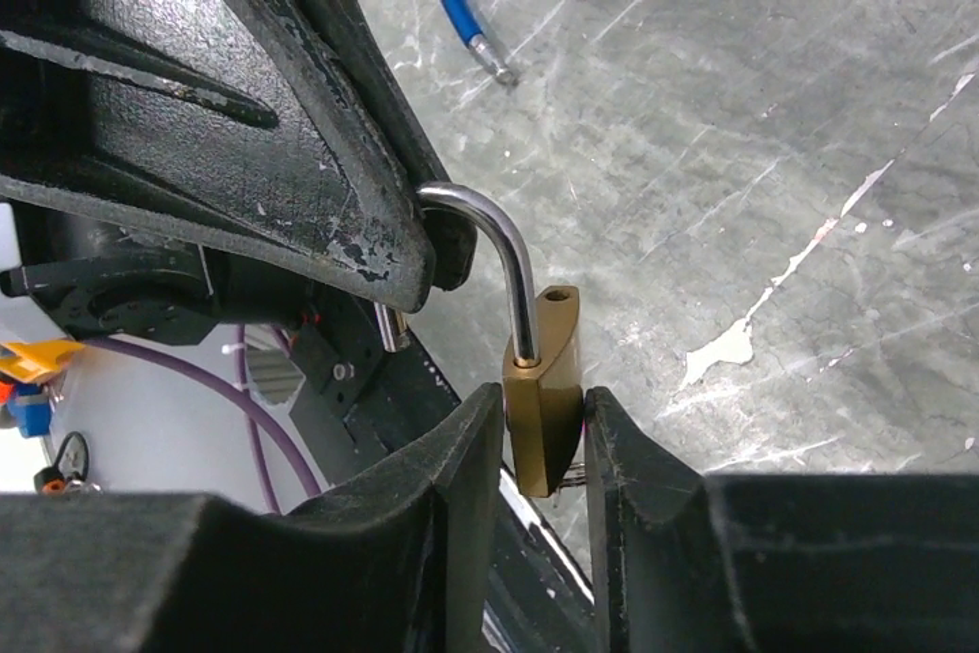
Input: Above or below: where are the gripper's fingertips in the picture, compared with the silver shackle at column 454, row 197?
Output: The gripper's fingertips appear below the silver shackle at column 454, row 197 in the picture.
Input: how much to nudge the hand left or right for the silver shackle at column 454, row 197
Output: For the silver shackle at column 454, row 197: 13 mm to the left.
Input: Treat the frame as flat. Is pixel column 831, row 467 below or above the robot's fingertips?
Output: In the frame, pixel column 831, row 467 is below the robot's fingertips.
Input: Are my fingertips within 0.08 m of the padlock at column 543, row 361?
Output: Yes
